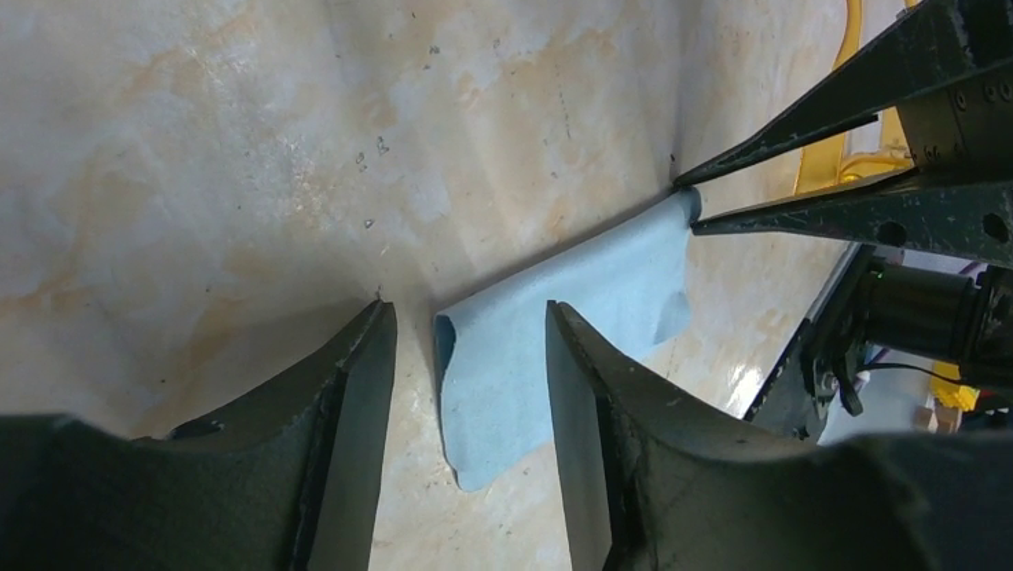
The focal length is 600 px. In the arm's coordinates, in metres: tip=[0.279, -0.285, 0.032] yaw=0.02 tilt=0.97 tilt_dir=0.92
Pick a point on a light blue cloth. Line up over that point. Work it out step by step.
Light blue cloth: pixel (615, 275)
Going straight down, the gripper lands at: (423, 303)
Error right in the image: about 0.087 m
Error up in the image: about -0.005 m, ignoring height (the point only appears above the landing spot because of the viewpoint)
Image right, in the arm's axes = (cos(yaw), sin(yaw)) = (cos(0.02), sin(0.02)) = (1.000, 0.020)
Image up, in the arm's axes = (-sin(yaw), cos(yaw)) = (-0.020, 1.000)
Move = error right * image right + error up * image up = 0.087 * (1.000, 0.020) + (-0.005) * (-0.020, 1.000) = (0.087, -0.003) m
New position = tip + move = (0.279, -0.285) + (0.087, -0.003) = (0.366, -0.288) m
Distance to move = sqrt(0.087^2 + (-0.003)^2) = 0.087 m
Lined up already (within 0.02 m)? 0.087 >= 0.02, so no
